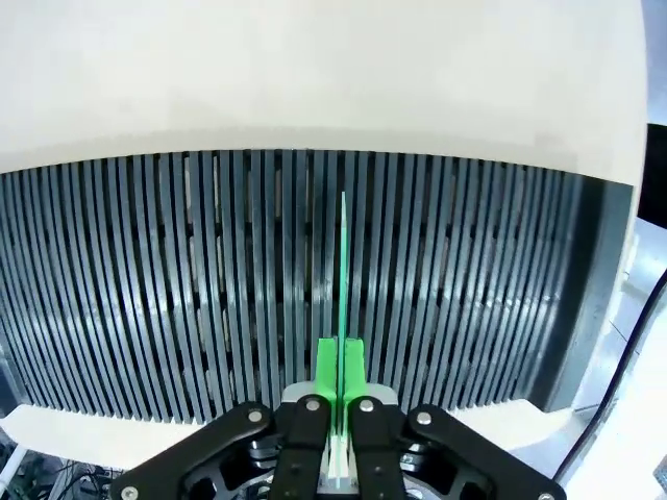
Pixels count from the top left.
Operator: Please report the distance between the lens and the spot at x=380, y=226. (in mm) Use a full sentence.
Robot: The spot at x=380, y=226 has a depth from the camera of 202 mm.
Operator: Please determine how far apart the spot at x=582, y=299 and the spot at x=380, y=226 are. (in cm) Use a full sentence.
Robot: The real-world distance between the spot at x=582, y=299 and the spot at x=380, y=226 is approximately 14.7 cm.
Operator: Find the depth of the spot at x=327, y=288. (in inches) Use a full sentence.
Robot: The spot at x=327, y=288 sits 8.2 in from the camera.
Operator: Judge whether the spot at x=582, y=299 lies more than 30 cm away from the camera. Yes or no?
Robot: no
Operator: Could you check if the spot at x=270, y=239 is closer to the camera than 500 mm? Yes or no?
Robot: yes
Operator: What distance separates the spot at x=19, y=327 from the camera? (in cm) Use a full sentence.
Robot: The camera sees the spot at x=19, y=327 at a depth of 19.3 cm.
